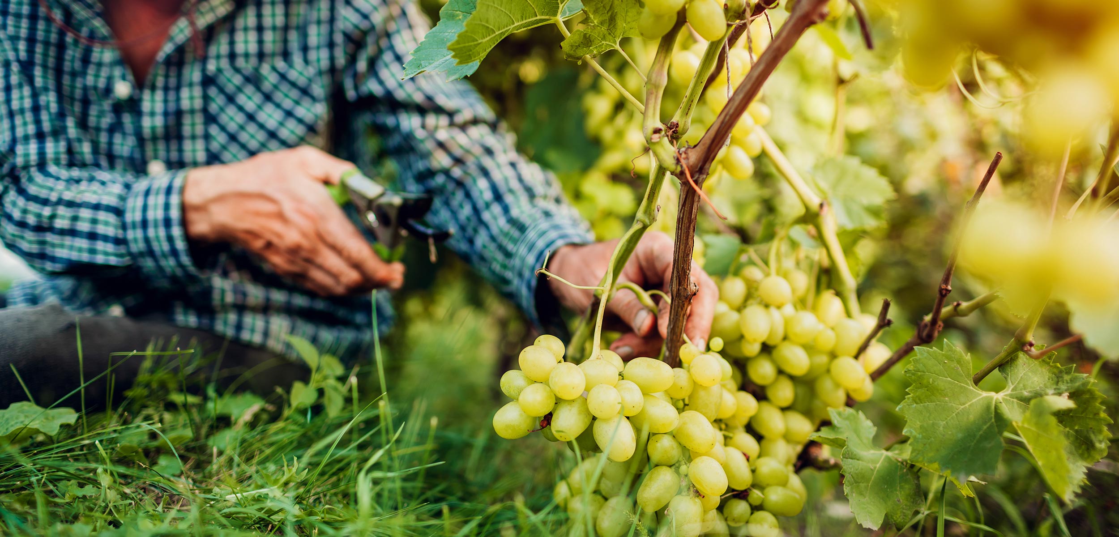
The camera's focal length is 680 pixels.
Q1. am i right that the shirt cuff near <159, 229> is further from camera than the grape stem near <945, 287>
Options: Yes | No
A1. Yes

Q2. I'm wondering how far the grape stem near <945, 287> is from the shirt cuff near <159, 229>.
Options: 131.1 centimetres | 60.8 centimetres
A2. 60.8 centimetres

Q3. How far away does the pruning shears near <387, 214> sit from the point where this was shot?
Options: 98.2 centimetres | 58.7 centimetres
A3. 58.7 centimetres

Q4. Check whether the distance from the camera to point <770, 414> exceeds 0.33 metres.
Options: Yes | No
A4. Yes

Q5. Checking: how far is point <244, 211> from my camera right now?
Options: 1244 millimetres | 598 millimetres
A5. 598 millimetres

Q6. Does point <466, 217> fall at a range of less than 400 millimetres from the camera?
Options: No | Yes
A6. No

